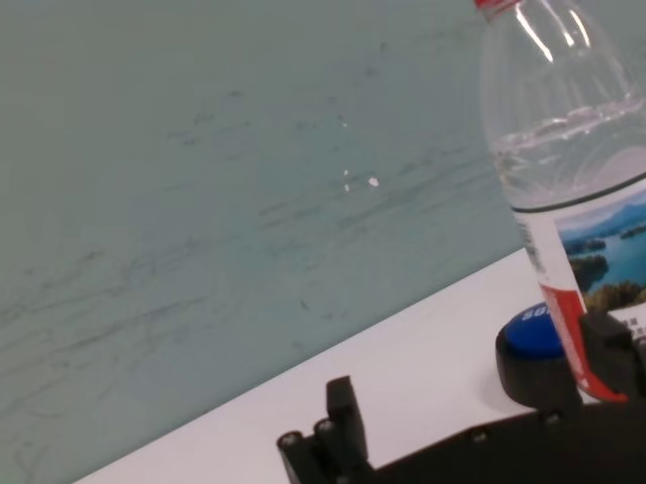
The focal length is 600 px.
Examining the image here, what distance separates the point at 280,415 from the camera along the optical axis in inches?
18.23

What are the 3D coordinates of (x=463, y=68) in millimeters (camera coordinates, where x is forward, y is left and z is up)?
(575, -126, 174)

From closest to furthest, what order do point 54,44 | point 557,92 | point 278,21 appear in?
point 557,92
point 54,44
point 278,21

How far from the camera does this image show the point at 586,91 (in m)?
0.230

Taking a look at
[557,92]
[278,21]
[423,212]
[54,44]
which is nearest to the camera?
[557,92]

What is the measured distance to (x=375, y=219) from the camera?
22.07 inches

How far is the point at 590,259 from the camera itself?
238 mm

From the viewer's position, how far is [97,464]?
1.651 ft

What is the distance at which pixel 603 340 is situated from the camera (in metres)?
0.188

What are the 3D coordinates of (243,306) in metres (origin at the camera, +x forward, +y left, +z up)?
(0.529, 0.076, -0.046)

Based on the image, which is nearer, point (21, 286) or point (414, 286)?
point (21, 286)

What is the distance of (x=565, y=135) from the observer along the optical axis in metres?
0.231

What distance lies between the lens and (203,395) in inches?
20.65

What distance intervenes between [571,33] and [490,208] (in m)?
0.371

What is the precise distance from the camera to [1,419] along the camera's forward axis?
477 millimetres

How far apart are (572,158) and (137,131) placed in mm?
362

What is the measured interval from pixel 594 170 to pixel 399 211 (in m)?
0.340

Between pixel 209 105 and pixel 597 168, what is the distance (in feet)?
1.159

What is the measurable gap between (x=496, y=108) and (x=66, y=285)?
371 millimetres

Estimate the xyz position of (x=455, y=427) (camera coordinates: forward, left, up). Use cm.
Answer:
(35.6, -7.3, -10.1)

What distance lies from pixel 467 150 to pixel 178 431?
36.6 cm

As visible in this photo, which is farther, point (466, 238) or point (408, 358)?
point (466, 238)

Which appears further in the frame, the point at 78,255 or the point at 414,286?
the point at 414,286
